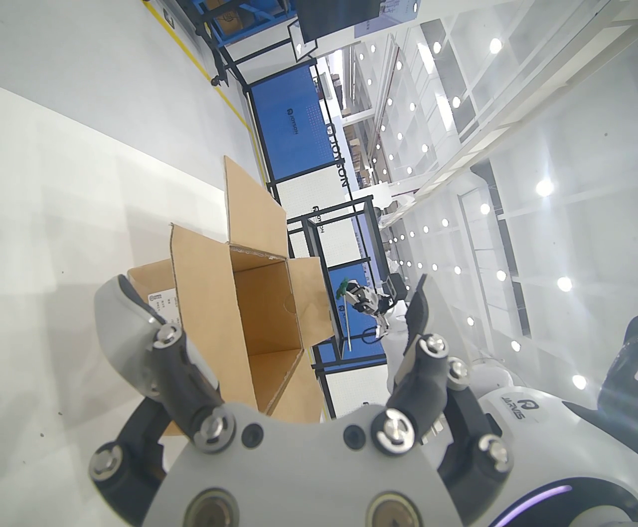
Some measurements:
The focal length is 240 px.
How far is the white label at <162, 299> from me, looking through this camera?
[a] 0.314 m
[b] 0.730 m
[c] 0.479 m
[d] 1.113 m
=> [a] 0.314 m
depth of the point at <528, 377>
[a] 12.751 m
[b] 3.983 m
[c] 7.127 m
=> [b] 3.983 m
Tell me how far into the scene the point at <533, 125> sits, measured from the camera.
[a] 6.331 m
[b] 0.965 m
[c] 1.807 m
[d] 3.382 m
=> [d] 3.382 m
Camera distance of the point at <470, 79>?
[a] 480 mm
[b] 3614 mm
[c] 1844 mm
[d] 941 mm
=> [b] 3614 mm
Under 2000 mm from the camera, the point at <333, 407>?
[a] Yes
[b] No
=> [b] No
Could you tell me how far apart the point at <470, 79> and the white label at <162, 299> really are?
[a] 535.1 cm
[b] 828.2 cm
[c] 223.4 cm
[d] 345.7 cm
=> [a] 535.1 cm
